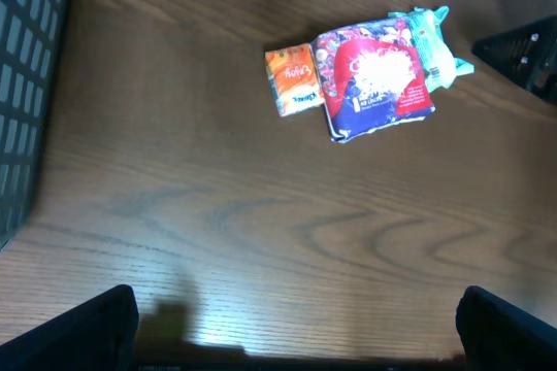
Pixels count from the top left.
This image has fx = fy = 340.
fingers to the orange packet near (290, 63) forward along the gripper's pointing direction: 33.8 centimetres
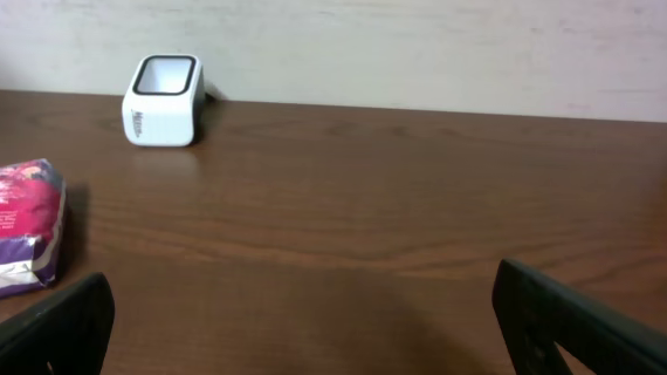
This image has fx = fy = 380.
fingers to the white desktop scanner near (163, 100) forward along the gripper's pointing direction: 38.0 centimetres
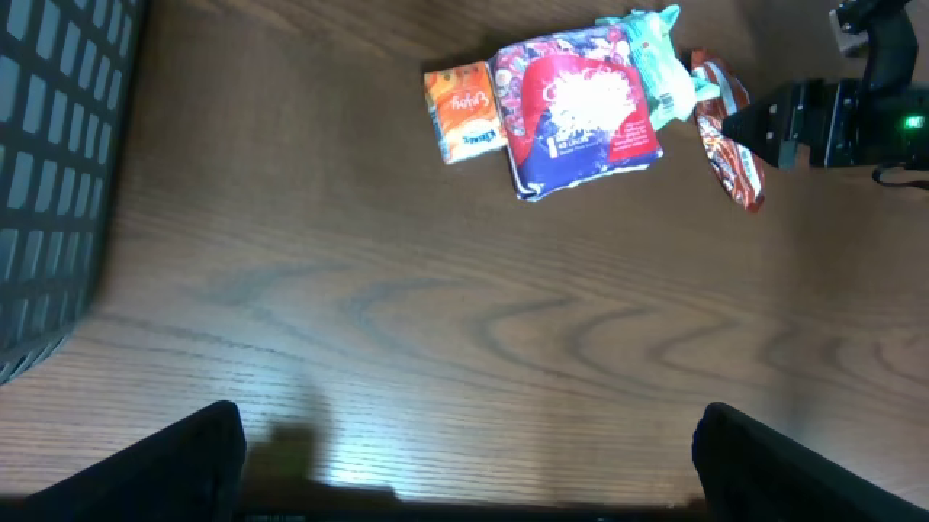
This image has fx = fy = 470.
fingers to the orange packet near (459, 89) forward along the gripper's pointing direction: 33.7 centimetres
